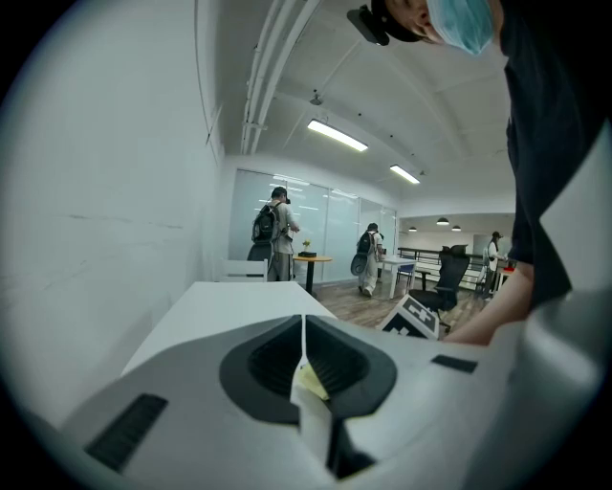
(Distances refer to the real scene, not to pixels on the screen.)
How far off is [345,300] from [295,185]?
8.056 ft

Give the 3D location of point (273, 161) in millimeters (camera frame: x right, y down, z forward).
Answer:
(-666, -1679, 2617)

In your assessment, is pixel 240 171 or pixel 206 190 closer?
pixel 206 190

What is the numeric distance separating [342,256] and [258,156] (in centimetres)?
293.2

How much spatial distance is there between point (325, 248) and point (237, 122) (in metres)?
3.217

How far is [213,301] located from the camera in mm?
498

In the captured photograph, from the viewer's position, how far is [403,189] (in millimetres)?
4407

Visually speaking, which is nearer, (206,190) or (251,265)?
(251,265)

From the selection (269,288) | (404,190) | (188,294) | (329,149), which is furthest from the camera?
(404,190)

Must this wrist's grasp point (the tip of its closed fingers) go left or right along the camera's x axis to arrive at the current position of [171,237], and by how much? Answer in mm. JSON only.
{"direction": "left", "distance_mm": 941}

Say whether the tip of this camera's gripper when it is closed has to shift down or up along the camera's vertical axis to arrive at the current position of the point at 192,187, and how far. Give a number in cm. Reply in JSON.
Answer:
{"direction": "up", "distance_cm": 58.1}

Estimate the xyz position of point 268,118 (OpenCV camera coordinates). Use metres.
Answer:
(-0.723, -2.414, 2.173)

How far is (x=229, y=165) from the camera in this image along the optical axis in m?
2.243

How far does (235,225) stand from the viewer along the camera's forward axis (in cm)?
241.2

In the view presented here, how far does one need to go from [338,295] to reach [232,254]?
6.831 feet

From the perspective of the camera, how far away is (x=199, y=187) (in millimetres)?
1234

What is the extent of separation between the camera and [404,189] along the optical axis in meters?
4.348

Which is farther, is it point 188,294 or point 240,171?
point 240,171

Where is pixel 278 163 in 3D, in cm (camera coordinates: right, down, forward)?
(-55.7, -165.9, 266.9)

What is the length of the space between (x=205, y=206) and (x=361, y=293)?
3053mm

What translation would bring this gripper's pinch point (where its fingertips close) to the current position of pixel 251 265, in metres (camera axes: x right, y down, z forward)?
(-0.411, 0.101, 0.917)

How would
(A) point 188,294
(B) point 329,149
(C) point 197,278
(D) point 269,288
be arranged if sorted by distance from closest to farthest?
1. (A) point 188,294
2. (D) point 269,288
3. (C) point 197,278
4. (B) point 329,149

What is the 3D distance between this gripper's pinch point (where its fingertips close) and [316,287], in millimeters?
3066

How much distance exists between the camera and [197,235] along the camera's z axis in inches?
52.77

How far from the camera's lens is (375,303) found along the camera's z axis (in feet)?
7.331

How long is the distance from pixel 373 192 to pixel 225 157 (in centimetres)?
388.6

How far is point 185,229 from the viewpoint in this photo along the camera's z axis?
102.9 cm
